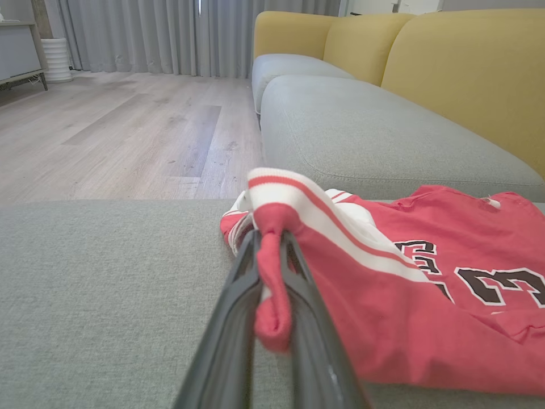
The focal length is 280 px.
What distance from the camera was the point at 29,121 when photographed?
1.597 m

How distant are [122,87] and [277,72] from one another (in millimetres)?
1714

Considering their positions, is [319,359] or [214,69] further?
[214,69]

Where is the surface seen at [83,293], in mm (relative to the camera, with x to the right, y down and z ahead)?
(-139, 66, 197)

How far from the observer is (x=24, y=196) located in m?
0.928

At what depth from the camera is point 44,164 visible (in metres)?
1.158

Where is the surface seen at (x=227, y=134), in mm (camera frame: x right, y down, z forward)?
(-262, -410, 1640)

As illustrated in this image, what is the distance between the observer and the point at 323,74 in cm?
151.1

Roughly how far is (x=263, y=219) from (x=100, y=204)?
0.308 m

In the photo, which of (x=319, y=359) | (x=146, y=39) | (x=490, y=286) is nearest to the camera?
(x=319, y=359)

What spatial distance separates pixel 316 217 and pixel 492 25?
43.50 inches

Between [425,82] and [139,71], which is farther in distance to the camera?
[139,71]

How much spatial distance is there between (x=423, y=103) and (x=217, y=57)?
2764 mm

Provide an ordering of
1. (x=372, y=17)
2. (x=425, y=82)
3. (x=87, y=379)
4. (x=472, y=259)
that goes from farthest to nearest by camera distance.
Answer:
1. (x=372, y=17)
2. (x=425, y=82)
3. (x=472, y=259)
4. (x=87, y=379)

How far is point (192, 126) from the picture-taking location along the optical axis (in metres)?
1.694

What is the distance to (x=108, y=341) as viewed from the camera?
0.166m

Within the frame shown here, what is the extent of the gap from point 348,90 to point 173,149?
86.5cm

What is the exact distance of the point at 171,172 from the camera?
118.2 cm

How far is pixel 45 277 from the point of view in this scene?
0.209 metres

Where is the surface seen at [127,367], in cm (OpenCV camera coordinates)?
(-8.4, 9.4, 15.3)

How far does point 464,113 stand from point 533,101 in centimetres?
22.7

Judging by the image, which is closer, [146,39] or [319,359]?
[319,359]

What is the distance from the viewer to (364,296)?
5.12 inches
